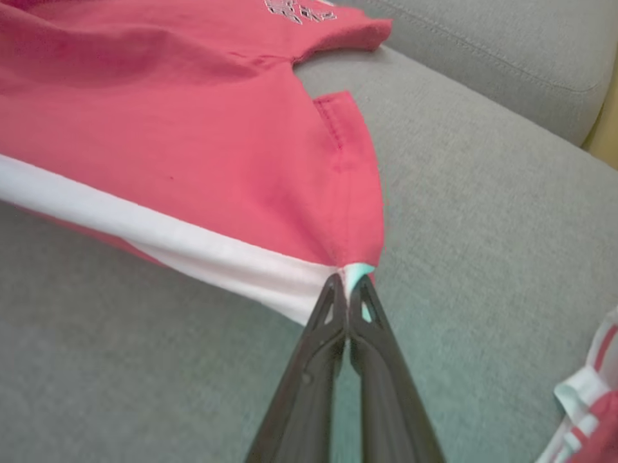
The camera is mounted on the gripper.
> Depth to point column 432, row 372, please. Use inches.
5.4
> Going by depth from the camera, is point column 123, row 74 the nearer one relative to point column 257, row 330?
No
> What is the distance between the camera and point column 12, row 395? Use inches.
5.3
> I'd like the distance from the camera to point column 2, row 440. Use inches.
5.0
> So how far away from us is point column 609, row 143 in this picture? Use inches.
13.4
> How much distance separates the camera from point column 121, row 378? Use inches.
5.4
